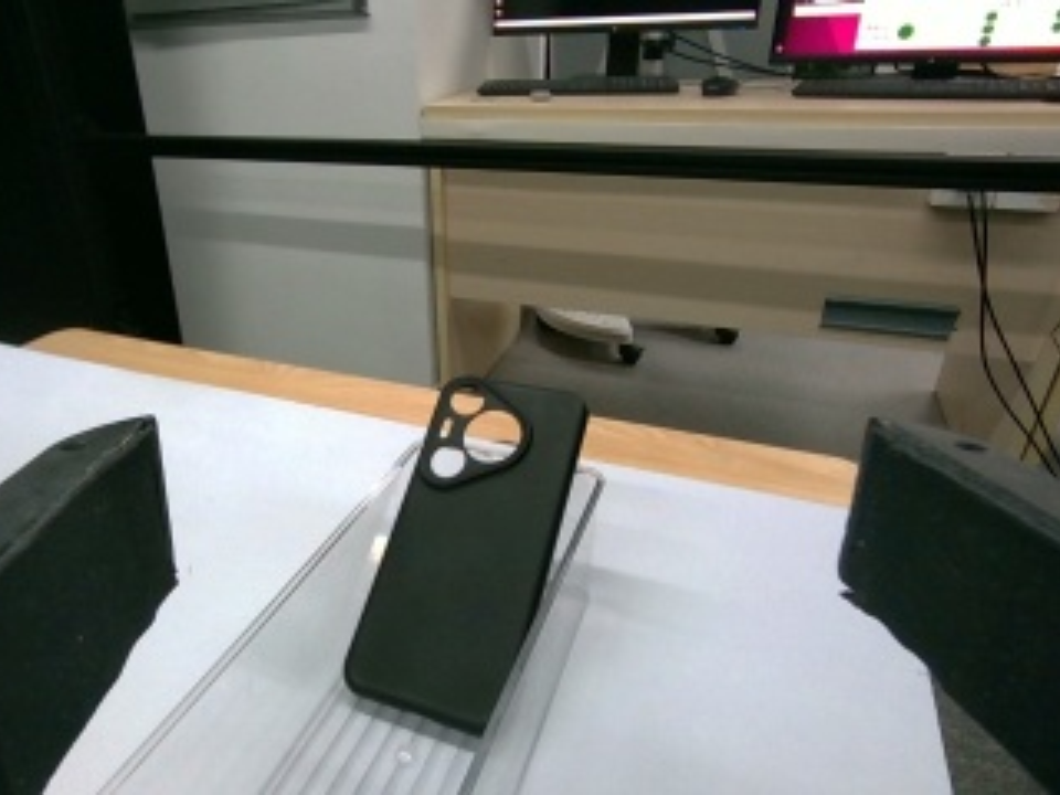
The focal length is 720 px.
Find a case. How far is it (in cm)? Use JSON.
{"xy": [468, 548], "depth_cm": 32.9}
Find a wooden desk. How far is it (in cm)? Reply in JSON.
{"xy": [763, 213], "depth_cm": 133.2}
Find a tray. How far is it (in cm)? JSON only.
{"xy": [236, 697], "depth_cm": 25.6}
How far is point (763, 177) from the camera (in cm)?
100.4
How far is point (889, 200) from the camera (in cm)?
123.6
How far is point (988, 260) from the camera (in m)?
1.205
